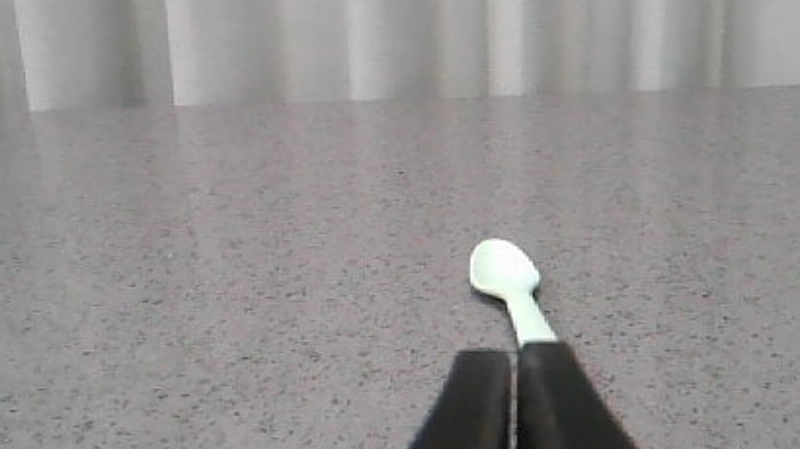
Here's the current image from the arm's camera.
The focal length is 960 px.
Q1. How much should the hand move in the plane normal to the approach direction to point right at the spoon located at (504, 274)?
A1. Move 0.3cm to the right and 13.9cm down.

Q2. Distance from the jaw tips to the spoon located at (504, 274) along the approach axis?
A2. That'd be 29.5cm.

